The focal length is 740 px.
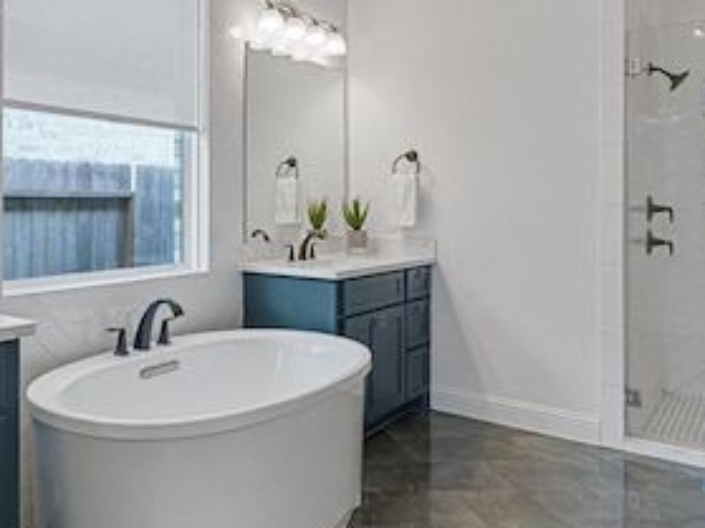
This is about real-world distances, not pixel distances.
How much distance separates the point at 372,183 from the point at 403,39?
832mm

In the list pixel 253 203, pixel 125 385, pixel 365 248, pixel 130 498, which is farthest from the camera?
pixel 365 248

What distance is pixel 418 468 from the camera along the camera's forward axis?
11.5 ft

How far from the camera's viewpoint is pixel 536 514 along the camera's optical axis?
3.11 meters

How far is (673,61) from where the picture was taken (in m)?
4.16

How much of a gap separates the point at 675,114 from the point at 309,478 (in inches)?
113

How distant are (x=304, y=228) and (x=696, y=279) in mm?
2006

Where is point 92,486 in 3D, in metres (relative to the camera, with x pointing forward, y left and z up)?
(2.01, 0.73, -0.62)

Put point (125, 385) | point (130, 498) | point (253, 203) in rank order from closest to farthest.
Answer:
point (130, 498) < point (125, 385) < point (253, 203)

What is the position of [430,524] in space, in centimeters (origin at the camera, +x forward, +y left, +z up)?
(293, -25, -94)

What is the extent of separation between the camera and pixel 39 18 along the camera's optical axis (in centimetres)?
250

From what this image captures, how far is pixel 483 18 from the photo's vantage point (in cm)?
410

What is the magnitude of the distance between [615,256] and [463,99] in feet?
3.55

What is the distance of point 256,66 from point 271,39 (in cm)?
18

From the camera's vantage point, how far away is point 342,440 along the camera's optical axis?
8.66 ft

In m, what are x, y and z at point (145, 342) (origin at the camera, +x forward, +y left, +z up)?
(2.76, 0.79, -0.30)

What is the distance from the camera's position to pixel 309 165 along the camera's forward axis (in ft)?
13.5

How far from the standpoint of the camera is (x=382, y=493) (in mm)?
3174

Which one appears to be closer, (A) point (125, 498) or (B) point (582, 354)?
(A) point (125, 498)

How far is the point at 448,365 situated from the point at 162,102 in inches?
86.2

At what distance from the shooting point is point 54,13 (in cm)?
257

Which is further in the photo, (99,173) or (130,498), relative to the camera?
(99,173)

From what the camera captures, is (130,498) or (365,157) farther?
(365,157)
